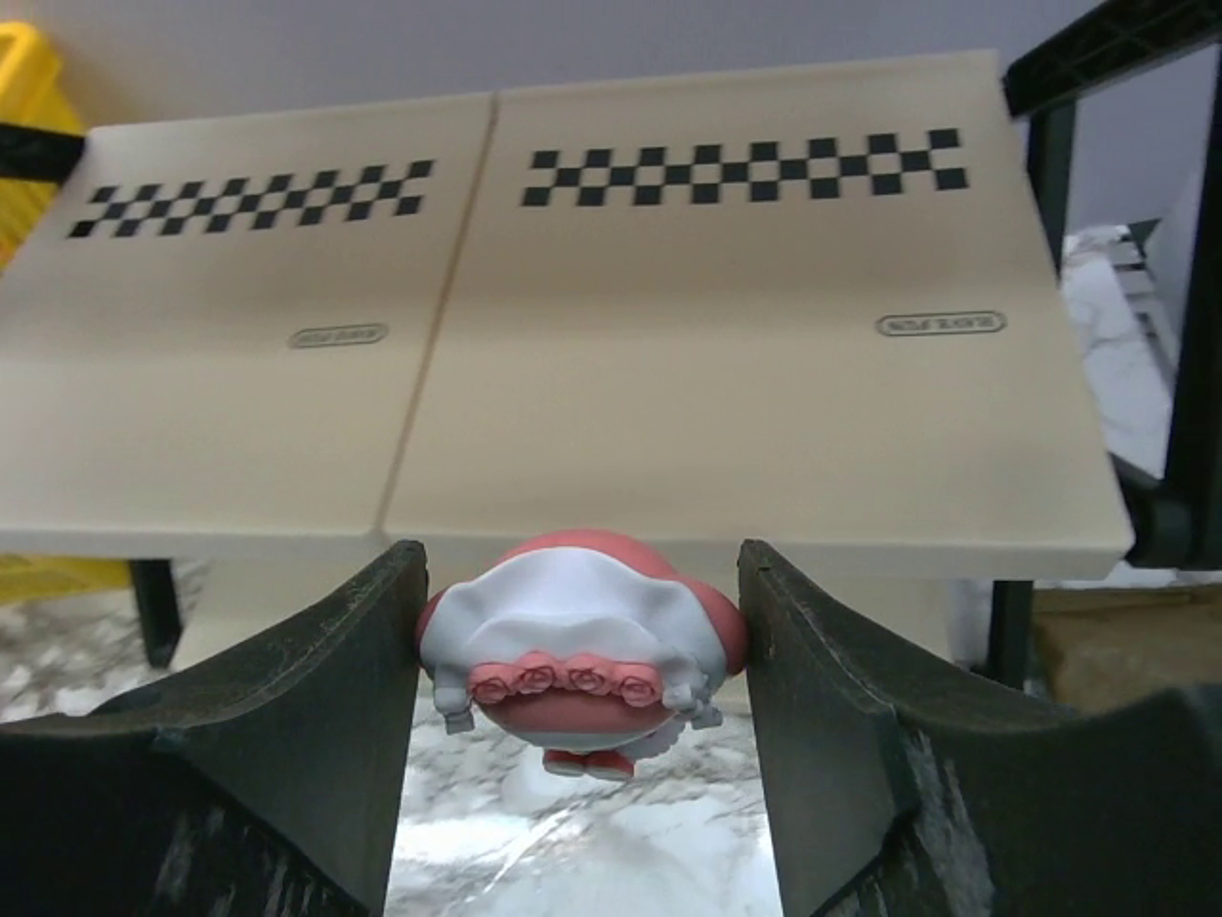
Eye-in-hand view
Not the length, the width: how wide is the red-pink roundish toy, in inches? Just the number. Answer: 1.9
